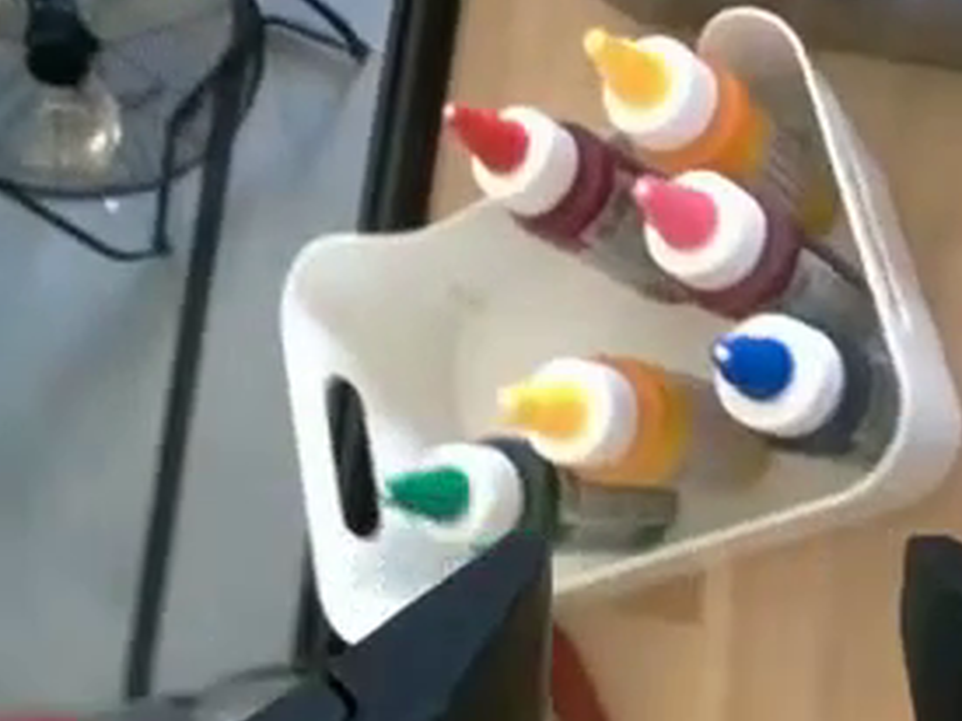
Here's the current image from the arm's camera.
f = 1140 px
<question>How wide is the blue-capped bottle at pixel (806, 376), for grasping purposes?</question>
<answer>About 0.03 metres.</answer>
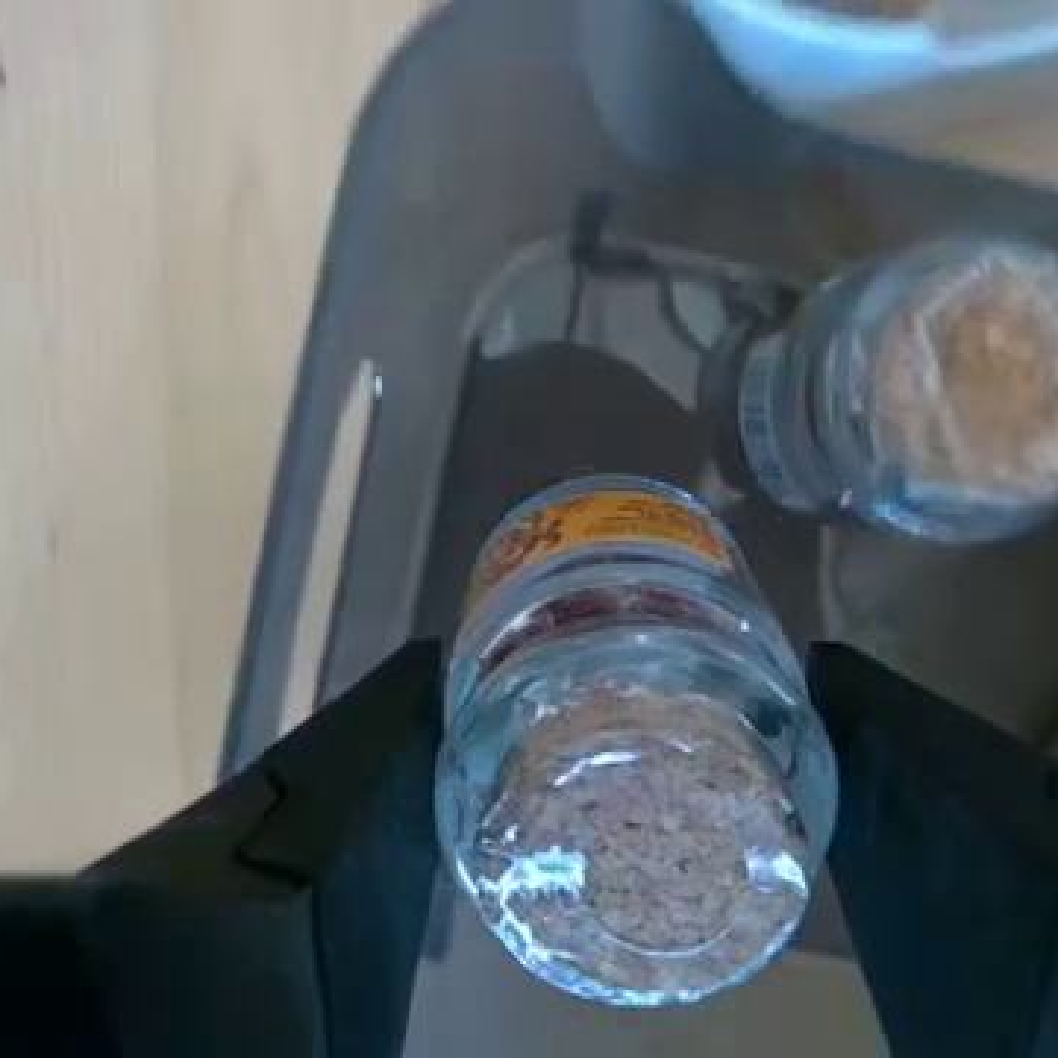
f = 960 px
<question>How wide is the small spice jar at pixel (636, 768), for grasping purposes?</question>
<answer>About 0.04 metres.</answer>
